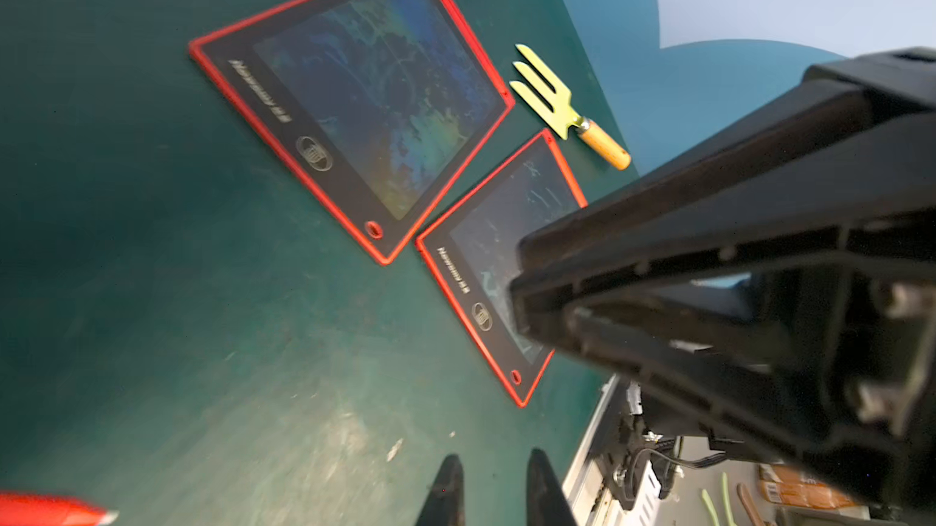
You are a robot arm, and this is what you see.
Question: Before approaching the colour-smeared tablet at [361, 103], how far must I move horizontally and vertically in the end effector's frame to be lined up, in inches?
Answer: Shift 3.4 in left and 1.4 in up.

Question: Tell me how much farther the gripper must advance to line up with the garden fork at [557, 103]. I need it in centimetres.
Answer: Approximately 39.1 cm.

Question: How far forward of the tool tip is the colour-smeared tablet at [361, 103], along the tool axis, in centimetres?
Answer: 20.5 cm or so.

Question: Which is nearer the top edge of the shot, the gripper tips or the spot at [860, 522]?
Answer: The gripper tips are nearer the top of the shot than the spot at [860, 522].

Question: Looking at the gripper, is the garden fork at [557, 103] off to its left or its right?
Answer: From what I can see, right.

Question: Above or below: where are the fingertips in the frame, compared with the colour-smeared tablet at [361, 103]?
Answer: The fingertips appear below the colour-smeared tablet at [361, 103] in the frame.

